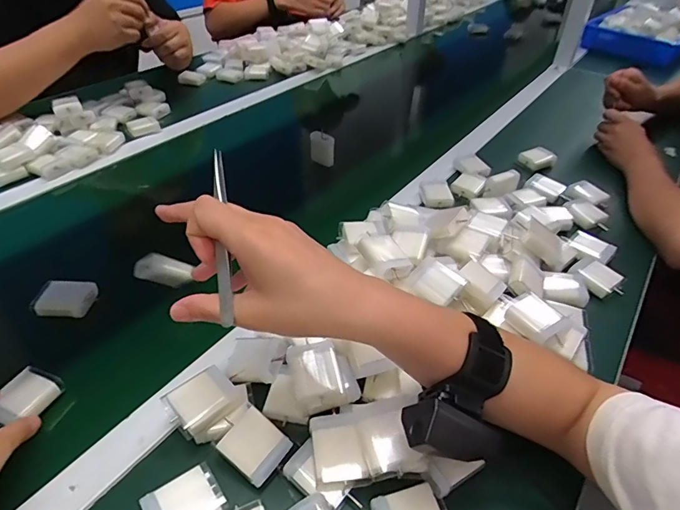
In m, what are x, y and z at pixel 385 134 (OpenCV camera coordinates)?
(0.172, -0.458, 1.715)

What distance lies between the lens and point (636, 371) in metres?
0.912

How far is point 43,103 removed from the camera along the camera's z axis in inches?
31.09

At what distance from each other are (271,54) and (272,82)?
3.25 inches

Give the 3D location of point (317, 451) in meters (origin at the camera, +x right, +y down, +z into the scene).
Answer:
(-0.017, 0.150, 0.345)

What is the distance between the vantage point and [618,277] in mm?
532

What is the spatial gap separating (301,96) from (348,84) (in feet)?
0.580

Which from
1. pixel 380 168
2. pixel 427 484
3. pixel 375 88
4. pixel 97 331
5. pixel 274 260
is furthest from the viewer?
pixel 380 168

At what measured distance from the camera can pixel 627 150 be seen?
28.60 inches

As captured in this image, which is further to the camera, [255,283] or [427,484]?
[427,484]

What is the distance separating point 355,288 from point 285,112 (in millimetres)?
1525

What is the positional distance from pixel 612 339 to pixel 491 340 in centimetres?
28.1

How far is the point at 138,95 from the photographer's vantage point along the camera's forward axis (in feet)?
2.892

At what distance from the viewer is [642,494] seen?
0.877 ft

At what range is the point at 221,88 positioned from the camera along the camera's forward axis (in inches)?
39.71

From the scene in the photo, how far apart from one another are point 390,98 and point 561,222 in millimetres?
1078

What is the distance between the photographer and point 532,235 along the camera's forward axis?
535 mm

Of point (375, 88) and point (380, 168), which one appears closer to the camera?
point (375, 88)

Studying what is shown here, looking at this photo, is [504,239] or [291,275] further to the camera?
[504,239]

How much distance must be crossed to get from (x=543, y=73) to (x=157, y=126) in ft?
3.222

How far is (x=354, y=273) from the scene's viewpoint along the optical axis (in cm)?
30.1

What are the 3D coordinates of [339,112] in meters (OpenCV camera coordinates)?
(-0.001, -0.557, 1.765)

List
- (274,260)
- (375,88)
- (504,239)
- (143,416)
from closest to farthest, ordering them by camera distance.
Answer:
(274,260) < (143,416) < (504,239) < (375,88)
